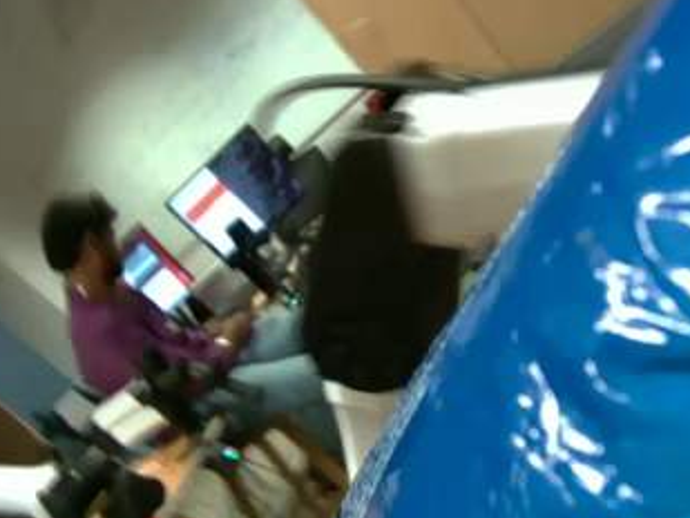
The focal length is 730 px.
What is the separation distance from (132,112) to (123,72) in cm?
18.0

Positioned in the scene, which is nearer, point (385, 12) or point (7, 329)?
point (385, 12)

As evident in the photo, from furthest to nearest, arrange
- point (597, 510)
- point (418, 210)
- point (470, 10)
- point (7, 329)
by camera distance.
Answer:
point (7, 329) → point (470, 10) → point (418, 210) → point (597, 510)

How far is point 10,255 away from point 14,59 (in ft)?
3.095

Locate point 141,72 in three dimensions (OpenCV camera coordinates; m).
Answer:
(-0.909, -0.841, 3.474)

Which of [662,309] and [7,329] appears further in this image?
[7,329]

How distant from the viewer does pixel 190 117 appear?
3.465m

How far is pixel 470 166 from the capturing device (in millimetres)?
282

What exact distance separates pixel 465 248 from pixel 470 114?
0.054 metres

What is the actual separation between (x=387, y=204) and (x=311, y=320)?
0.219ft

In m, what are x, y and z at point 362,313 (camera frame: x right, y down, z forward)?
(0.009, 0.024, 0.313)

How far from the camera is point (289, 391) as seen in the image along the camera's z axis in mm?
1915

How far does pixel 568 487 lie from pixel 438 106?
0.868ft

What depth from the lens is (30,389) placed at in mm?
3583

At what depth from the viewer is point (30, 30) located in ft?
11.573

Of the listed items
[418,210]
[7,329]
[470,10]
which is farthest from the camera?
[7,329]

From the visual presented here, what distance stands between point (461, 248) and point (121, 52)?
3.468 metres

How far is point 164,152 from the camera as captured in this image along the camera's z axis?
11.541ft

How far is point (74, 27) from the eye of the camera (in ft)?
11.446

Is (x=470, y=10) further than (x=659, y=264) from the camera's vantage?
Yes

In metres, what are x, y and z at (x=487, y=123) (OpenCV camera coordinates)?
(0.056, -0.052, 0.281)

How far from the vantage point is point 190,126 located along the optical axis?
3.474 metres

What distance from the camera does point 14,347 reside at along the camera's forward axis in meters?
3.619
